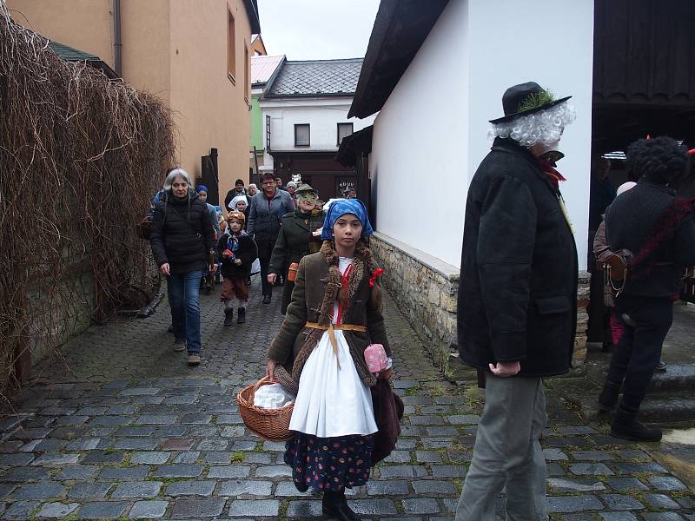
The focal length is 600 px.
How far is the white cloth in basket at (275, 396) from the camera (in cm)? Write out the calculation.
Edge pixels: (253, 396), (293, 396)
True size ≈ 19.4 cm
Size in the image = 293 − 253 = 40 px
Depth = focal length × true size ÷ size in the image = 600 × 19.4 ÷ 40 = 291.0 cm
